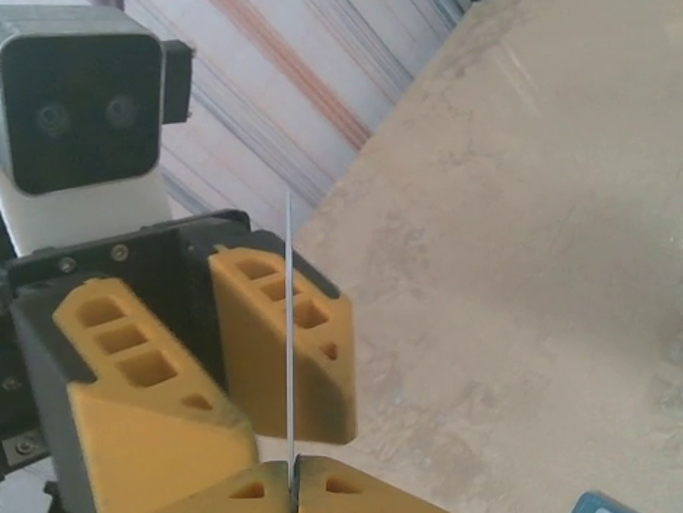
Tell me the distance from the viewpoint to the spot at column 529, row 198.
Around 19.7 in
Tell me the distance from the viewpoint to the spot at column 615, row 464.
Around 12.8 in
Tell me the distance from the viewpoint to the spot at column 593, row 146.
Around 19.3 in
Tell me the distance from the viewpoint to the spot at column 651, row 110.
Around 18.5 in
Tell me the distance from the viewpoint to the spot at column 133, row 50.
Around 5.8 in
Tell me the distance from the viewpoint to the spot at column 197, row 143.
Around 29.0 in
